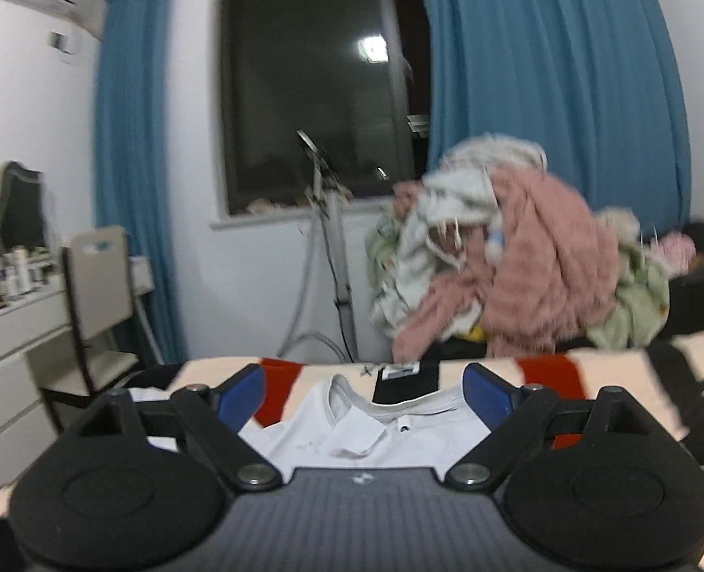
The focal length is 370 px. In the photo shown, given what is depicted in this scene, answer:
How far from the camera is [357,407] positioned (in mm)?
405

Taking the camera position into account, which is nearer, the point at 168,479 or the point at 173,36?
the point at 168,479

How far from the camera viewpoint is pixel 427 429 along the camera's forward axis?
363 mm

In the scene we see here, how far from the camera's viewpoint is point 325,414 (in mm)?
387

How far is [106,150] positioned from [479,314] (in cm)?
220.9

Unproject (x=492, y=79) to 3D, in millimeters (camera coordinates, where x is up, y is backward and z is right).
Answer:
(900, -1323, 604)

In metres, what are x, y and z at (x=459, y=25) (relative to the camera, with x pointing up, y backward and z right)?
(1.165, -1.276, 0.469)

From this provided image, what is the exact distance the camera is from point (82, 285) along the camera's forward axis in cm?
108.6

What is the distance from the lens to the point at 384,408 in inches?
15.70

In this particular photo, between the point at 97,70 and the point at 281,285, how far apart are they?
1.916m

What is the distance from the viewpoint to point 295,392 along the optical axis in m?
0.470

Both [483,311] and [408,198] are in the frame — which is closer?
[483,311]

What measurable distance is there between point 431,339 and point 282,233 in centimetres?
101.3

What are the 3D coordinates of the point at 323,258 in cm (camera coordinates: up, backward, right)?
(12.0, -157.0, -12.3)

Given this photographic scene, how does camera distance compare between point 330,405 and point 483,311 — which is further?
point 483,311

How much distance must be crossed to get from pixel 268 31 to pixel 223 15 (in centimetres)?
34.9

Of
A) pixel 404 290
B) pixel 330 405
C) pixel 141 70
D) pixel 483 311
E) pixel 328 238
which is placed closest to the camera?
pixel 330 405

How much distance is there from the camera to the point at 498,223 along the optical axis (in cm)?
96.6

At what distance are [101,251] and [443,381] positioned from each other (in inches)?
53.36

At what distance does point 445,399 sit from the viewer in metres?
0.401

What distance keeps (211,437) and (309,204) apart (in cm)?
168.8

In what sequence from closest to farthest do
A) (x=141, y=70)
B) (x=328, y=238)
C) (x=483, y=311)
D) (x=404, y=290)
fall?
(x=483, y=311), (x=404, y=290), (x=328, y=238), (x=141, y=70)

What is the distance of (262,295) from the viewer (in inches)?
72.63
